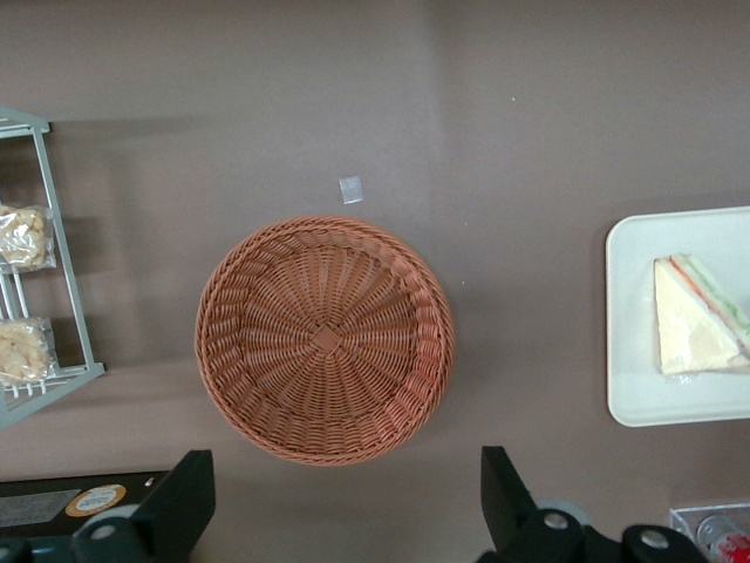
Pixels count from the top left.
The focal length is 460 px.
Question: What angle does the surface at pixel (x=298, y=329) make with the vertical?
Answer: 90°

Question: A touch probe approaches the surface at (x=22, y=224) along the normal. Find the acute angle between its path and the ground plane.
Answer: 82°

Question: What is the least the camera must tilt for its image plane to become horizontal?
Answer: 8°

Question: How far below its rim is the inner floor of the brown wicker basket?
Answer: 46 millimetres

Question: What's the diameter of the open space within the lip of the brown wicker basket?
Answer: 273 millimetres

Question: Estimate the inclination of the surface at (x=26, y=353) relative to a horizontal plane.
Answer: 5°

